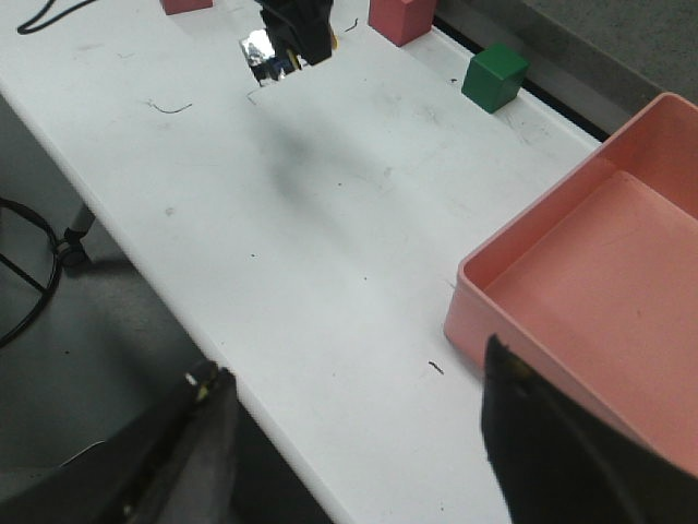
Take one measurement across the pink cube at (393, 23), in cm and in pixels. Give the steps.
Real size ≈ 7.9 cm
Edges: (369, 23), (431, 23)
Apparent size = 431 - 369 = 62 px
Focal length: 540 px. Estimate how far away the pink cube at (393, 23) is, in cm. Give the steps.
Depth = focal length * real size / apparent size = 540 * 7.9 / 62 = 68.8 cm
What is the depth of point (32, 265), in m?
1.372
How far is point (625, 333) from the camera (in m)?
0.475
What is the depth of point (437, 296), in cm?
48.8
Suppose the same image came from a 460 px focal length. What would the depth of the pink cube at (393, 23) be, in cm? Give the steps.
Depth = focal length * real size / apparent size = 460 * 7.9 / 62 = 58.6 cm
